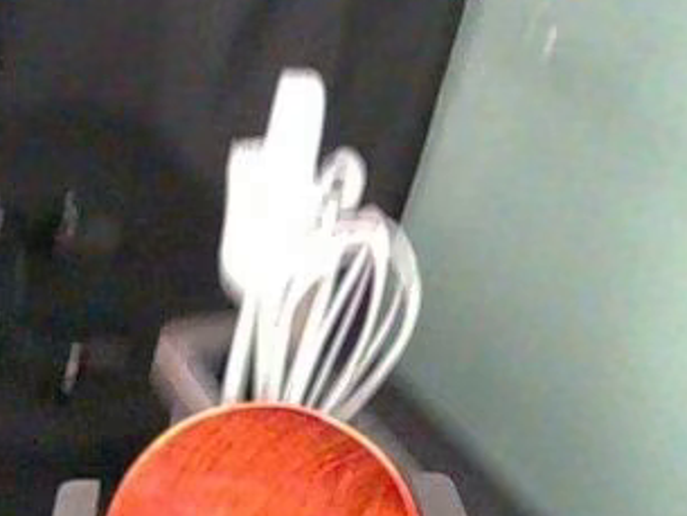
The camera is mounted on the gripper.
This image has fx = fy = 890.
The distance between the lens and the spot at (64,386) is 409 mm.
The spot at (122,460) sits 494 mm from the camera.
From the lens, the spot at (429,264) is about 1050 mm away.
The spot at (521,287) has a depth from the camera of 953 mm.
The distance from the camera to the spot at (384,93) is 965 mm.
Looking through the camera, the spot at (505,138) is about 938 mm away.
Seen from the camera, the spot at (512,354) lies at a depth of 975 mm.
